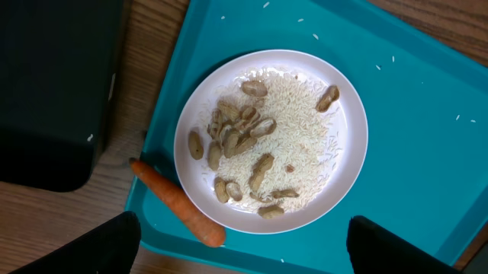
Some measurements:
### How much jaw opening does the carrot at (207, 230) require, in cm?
2.0cm.

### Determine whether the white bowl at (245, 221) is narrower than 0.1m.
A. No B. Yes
A

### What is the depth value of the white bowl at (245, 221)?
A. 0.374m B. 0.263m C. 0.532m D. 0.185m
B

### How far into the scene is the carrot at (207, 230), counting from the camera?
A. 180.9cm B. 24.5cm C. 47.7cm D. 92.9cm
B

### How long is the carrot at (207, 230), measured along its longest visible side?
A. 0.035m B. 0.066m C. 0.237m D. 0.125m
D

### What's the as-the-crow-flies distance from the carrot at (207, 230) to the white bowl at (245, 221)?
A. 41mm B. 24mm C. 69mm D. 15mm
A

